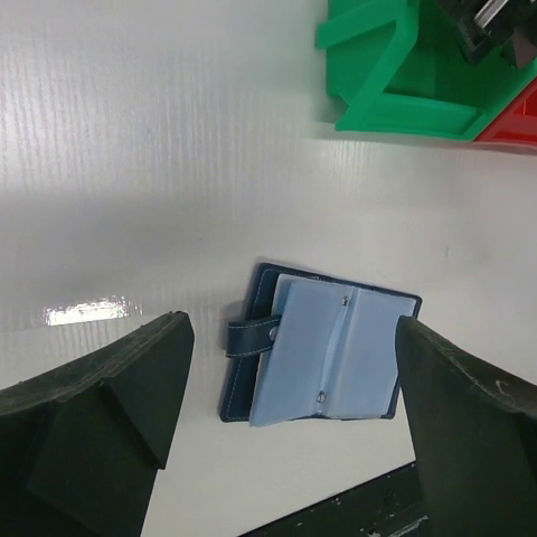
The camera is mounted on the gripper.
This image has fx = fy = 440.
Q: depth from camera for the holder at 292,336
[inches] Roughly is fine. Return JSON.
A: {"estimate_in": 11}
